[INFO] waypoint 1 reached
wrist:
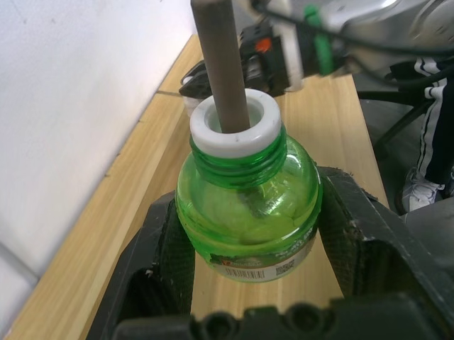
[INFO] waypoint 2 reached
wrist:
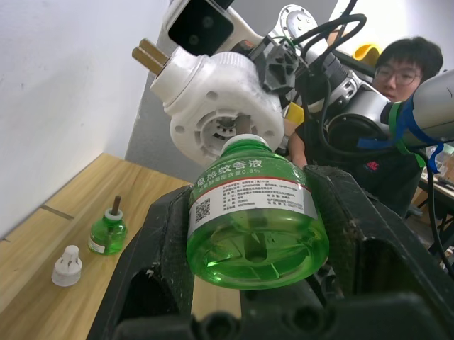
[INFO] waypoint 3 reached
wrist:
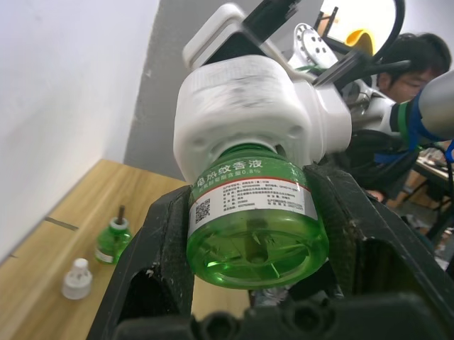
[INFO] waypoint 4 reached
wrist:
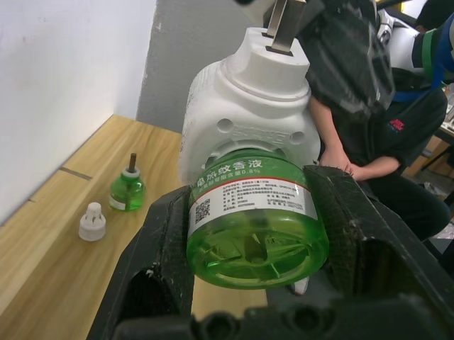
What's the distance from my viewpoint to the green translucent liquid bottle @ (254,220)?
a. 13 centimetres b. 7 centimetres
b

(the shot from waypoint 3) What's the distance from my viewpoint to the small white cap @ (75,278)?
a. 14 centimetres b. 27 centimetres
b

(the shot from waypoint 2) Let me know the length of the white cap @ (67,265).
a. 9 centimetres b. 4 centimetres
b

